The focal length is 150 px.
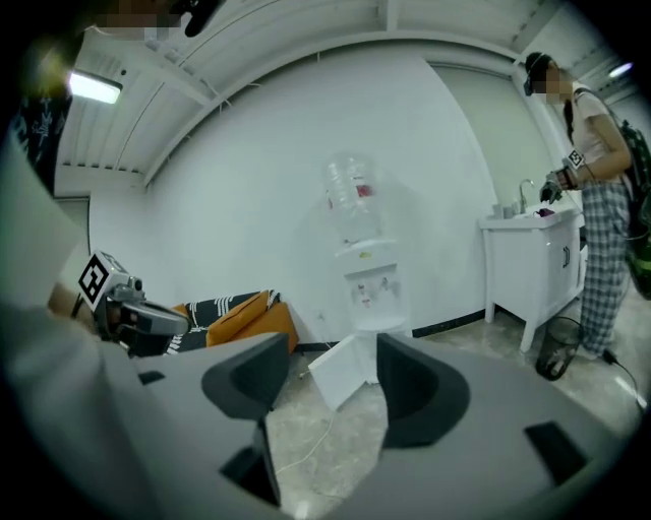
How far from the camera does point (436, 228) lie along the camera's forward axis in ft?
2.98

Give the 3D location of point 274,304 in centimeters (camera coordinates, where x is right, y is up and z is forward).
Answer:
(-44.6, -38.0, 118.3)

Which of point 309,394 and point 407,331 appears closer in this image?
point 407,331

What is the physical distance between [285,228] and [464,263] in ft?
4.43

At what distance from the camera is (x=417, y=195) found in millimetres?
908

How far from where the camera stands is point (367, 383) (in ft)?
2.58

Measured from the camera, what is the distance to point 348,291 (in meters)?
0.73

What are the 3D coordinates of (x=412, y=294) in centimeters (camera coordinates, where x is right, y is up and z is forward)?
(59.8, -26.1, 100.8)

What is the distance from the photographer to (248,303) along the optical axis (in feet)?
2.96

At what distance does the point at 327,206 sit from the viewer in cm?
104.9

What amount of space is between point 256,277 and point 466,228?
1.69m

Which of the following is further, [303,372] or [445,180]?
[303,372]

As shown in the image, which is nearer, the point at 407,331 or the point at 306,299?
the point at 407,331

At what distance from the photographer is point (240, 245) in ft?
4.13

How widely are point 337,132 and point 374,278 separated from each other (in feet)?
3.49

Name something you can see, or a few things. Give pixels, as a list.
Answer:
- water dispenser (364,273)

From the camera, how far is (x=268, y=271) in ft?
4.05

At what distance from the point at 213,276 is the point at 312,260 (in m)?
1.17
